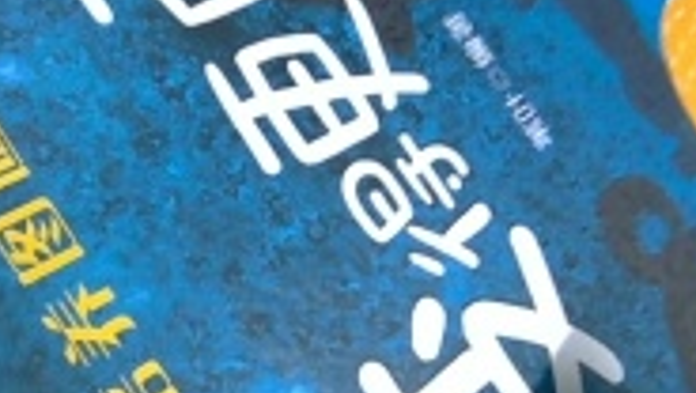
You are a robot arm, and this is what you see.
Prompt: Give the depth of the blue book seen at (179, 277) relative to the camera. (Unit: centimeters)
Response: 7.9 centimeters

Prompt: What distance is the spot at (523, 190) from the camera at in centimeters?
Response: 11.0 centimeters

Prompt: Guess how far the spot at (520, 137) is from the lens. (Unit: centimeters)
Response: 11.6 centimeters

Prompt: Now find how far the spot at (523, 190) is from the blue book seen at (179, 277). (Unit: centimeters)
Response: 5.0 centimeters

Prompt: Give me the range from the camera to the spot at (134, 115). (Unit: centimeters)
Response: 8.5 centimeters

